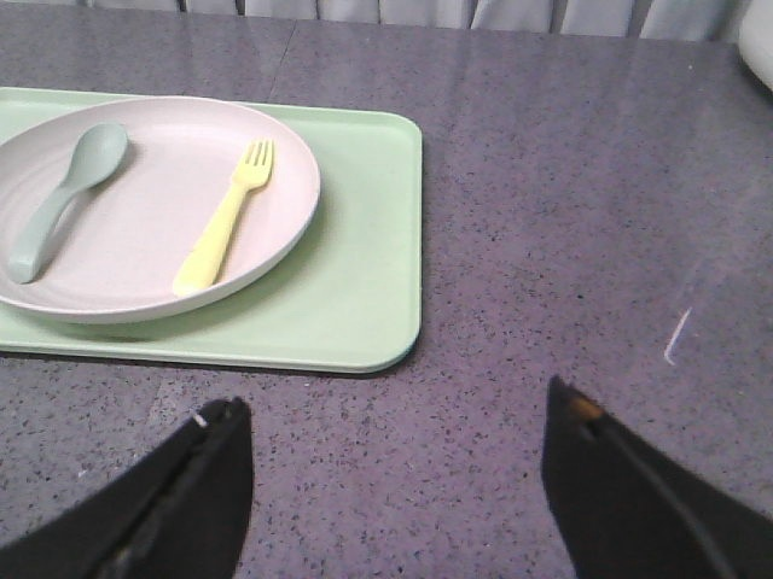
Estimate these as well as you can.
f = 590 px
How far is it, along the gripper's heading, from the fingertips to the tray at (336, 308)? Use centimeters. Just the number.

22.3

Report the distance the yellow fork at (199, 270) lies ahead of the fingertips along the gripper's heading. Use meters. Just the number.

0.235

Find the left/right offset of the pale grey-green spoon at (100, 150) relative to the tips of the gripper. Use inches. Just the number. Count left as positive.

8.2

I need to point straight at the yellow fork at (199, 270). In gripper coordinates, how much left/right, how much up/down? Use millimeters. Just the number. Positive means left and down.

(114, 51)

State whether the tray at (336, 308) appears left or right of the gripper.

left

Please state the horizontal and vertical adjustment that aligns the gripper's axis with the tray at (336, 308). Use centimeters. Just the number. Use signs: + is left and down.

(3.2, 7.0)

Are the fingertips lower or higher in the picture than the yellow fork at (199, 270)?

lower

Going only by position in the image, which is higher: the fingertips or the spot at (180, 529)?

the fingertips

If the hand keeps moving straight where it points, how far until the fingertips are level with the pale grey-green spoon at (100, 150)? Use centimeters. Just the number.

33.7

